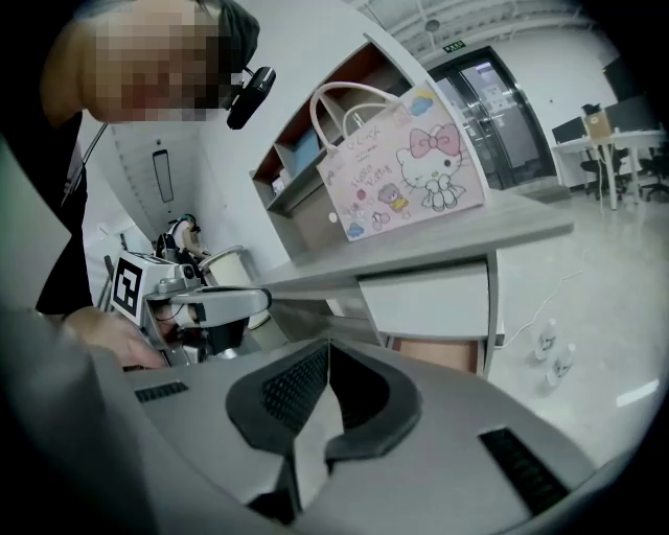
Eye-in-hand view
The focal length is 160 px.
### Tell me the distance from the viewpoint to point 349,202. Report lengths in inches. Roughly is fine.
Roughly 16 in.

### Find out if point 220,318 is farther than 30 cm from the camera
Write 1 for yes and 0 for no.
0

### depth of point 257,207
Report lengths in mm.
The depth is 1129 mm.

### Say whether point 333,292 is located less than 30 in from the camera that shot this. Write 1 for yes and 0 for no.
1

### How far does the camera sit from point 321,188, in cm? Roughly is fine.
I'd say 71 cm.

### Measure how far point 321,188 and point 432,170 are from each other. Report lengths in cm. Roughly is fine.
approx 57 cm

